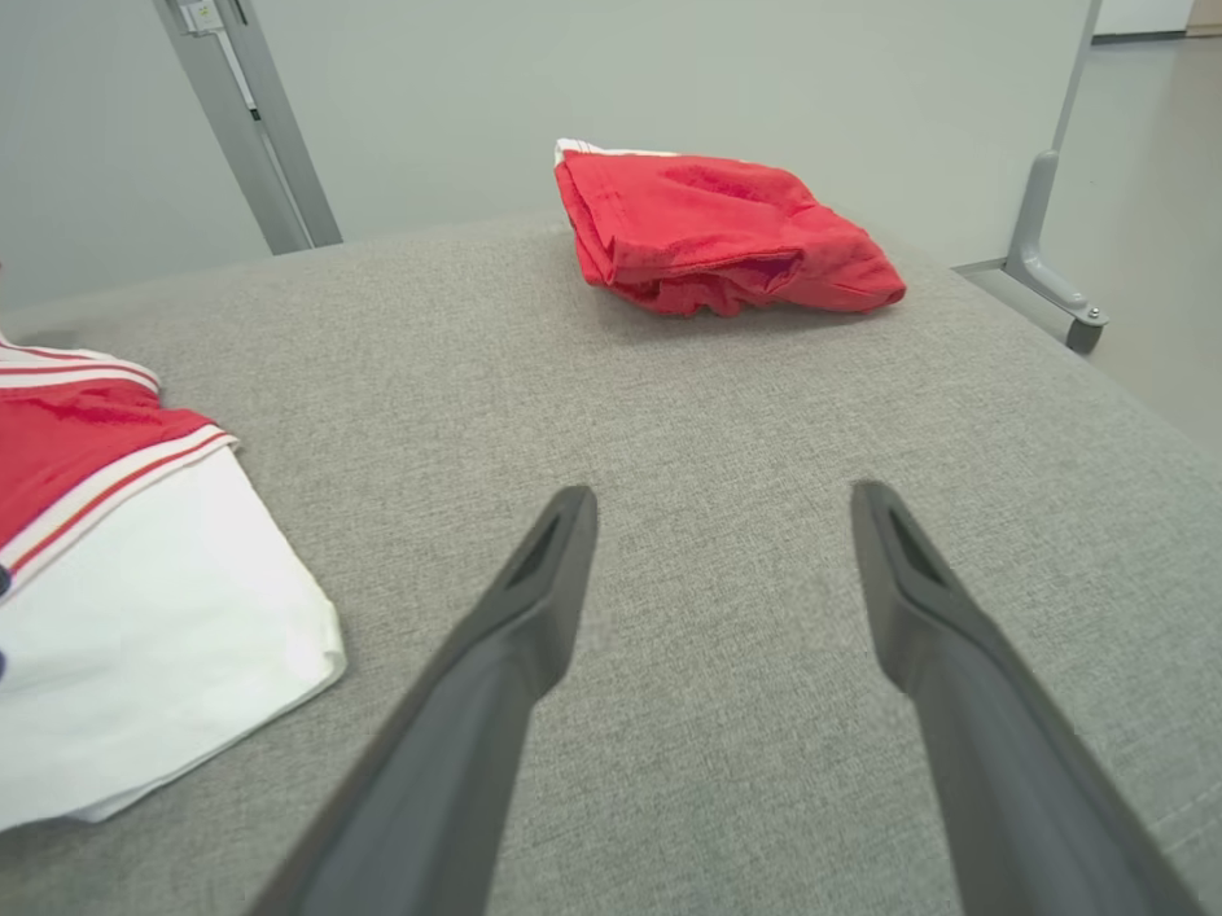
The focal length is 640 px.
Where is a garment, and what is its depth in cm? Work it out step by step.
Pixel: (704, 229)
Opposite edges: (570, 220), (888, 261)
Size in the image = sqrt((888 - 570)^2 + (261 - 220)^2) = 321 px
True size ≈ 15.5 cm
Depth = focal length * true size / size in the image = 640 * 15.5 / 321 = 30.9 cm
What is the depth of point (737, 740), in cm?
17.1
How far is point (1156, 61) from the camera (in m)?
2.67
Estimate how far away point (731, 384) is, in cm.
27.3
